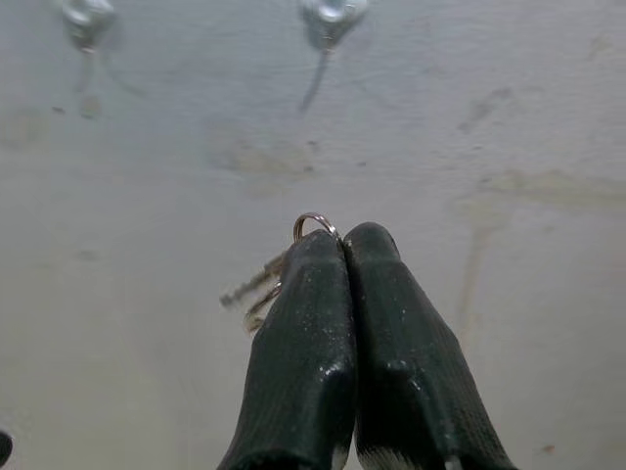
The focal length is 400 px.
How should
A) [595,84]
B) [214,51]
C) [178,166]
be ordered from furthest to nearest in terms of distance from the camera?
[178,166] > [214,51] > [595,84]

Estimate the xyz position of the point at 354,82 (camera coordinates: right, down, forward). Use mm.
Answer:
(38, -134, 356)

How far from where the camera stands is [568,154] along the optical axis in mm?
342

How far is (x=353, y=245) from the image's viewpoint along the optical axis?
0.088 meters

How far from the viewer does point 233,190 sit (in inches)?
16.74

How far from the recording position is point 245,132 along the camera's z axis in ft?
1.303

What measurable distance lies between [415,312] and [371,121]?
0.326 m

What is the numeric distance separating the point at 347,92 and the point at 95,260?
1.248 ft

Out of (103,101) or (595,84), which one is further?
(103,101)

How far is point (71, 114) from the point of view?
1.396ft

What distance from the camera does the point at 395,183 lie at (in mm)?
386

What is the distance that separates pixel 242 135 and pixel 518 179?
26.8cm

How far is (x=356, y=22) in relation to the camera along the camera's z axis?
33.4 cm

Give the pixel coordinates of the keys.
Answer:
(271,269)

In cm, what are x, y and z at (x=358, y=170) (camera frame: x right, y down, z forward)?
(4.6, -5.9, 38.9)

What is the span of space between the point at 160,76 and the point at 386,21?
8.75 inches

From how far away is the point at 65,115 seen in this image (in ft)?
1.403
